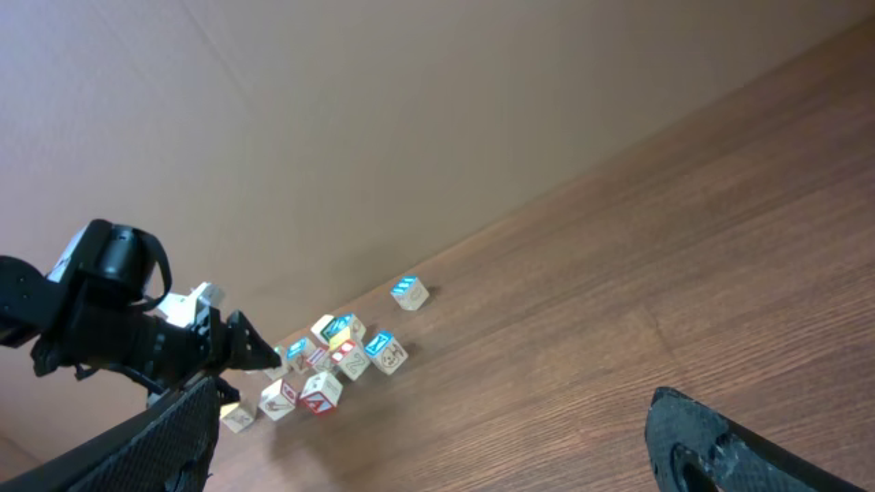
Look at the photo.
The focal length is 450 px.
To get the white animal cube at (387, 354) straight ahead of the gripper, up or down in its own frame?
down

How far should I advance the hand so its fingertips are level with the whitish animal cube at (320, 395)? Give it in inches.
11.2 inches

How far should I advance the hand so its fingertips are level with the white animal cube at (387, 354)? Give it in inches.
11.8 inches

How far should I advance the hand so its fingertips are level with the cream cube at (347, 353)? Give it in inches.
12.7 inches

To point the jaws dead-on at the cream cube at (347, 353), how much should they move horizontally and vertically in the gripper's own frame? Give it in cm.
9.6 centimetres left; 24.0 centimetres down

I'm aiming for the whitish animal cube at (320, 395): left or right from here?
left

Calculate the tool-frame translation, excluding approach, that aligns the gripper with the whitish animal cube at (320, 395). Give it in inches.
4.7 inches left; 10.5 inches down

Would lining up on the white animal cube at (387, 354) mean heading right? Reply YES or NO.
NO

